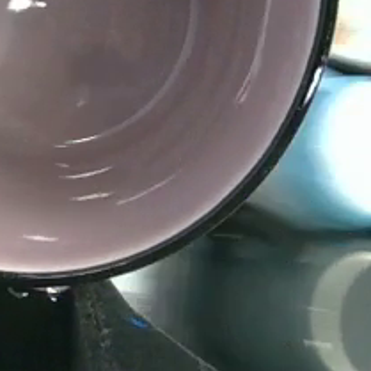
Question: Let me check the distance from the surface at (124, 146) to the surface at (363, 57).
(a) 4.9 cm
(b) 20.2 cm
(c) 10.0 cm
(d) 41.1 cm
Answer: (d)

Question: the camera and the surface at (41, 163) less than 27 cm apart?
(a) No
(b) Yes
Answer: (b)

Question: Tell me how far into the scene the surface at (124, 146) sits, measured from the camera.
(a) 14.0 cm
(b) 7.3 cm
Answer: (a)

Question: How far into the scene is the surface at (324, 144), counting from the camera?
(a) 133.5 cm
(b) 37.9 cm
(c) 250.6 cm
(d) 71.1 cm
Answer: (b)

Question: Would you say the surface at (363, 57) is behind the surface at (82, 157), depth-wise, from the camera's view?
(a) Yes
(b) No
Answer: (a)

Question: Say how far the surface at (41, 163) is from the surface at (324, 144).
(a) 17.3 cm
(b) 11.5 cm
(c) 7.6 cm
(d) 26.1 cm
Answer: (d)

